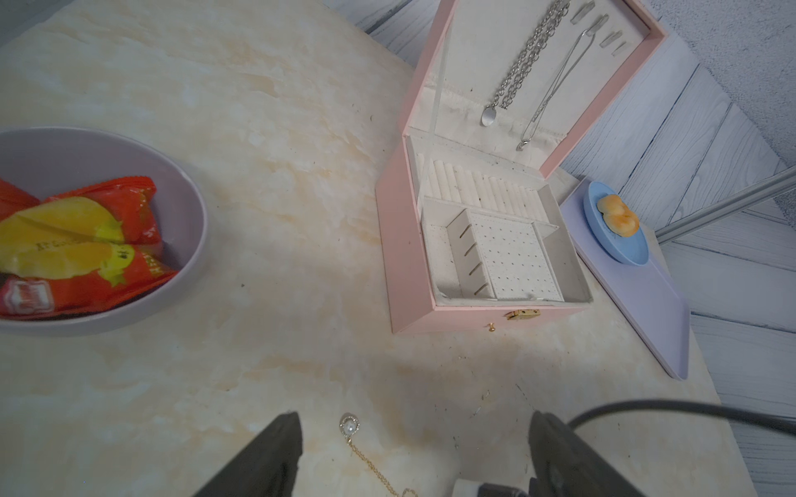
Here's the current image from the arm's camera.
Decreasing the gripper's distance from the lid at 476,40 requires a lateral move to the right.
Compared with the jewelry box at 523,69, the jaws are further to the left in the image.
